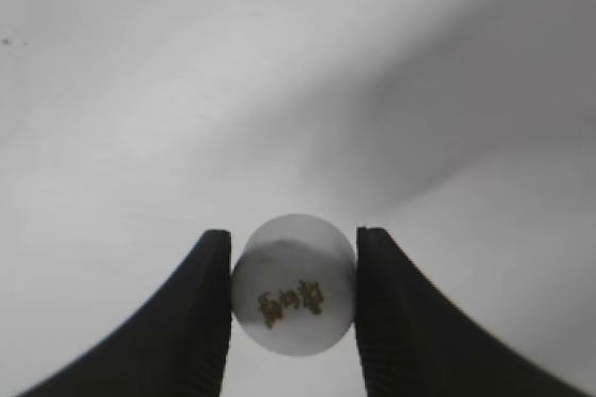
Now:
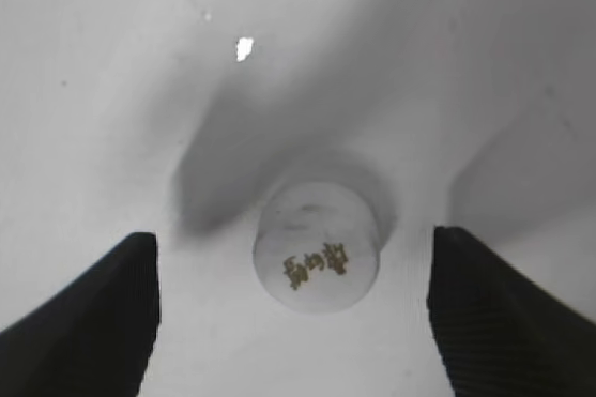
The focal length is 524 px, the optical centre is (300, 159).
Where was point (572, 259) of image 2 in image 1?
[581, 265]
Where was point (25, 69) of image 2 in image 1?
out of view
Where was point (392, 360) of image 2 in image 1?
hidden
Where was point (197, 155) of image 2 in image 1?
[326, 98]
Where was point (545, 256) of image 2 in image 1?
[561, 257]
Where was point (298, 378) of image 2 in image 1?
hidden
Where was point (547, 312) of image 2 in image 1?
on the gripper
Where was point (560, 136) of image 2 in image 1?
out of view
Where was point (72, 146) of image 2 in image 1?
[230, 60]
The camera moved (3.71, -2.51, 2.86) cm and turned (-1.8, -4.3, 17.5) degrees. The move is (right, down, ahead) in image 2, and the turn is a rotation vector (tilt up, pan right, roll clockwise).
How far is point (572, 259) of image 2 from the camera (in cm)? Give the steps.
In image 1: (581, 265)
Lens distortion: small
With the camera's turn undone = (581, 265) rotated by (1.8, 4.3, -17.5) degrees = (650, 154)
Disparity in y = 154 − 259 = -105 px
Pixels from centre = 154 − 159 = -5 px
Depth = (focal length × move down − pixels from centre × move ahead) ÷ disparity = (524 × (-2.51) − (-5) × 2.86) ÷ (-105) = (-1315.24 − (-14.3)) ÷ (-105) = -1300.94 ÷ (-105) = 12.4 cm
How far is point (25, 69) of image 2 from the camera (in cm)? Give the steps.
In image 1: out of view, so can't triangulate
Depth ≈ 12.0 cm
